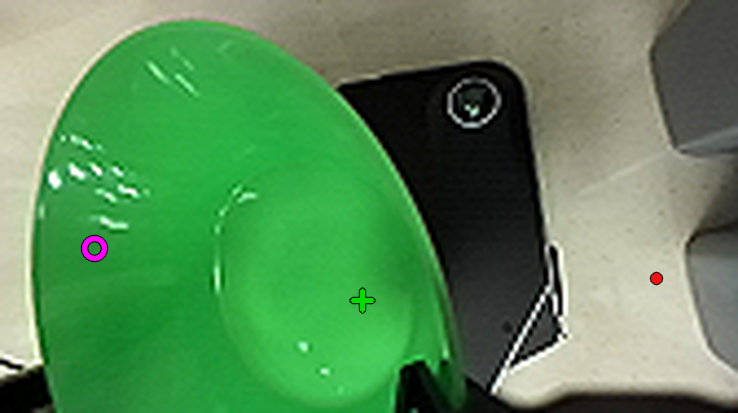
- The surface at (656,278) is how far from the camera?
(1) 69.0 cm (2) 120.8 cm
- 1
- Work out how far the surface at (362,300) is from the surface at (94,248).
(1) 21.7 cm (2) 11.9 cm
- 2
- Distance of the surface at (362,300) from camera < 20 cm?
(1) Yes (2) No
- 1
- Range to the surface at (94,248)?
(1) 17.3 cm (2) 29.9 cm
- 1
